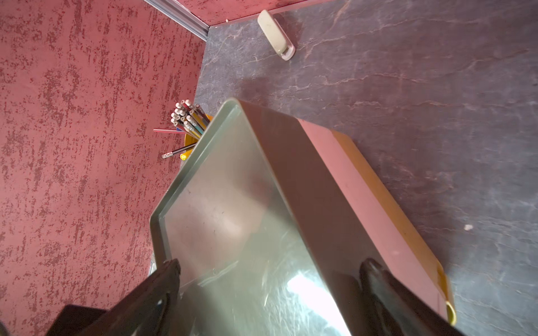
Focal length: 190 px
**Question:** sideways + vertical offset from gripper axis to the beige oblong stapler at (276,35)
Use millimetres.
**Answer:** The sideways and vertical offset from the gripper's axis to the beige oblong stapler at (276,35) is 17 millimetres right and 132 millimetres up.

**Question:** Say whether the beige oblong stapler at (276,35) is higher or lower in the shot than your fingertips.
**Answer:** The beige oblong stapler at (276,35) is higher in the shot.

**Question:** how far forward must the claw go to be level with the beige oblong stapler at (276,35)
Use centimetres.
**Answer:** Projected onto the approach axis, the distance from the fingertips to the beige oblong stapler at (276,35) comes to 36.0 centimetres.

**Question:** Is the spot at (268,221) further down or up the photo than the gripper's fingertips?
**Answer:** In the photo, the spot at (268,221) appears further up.

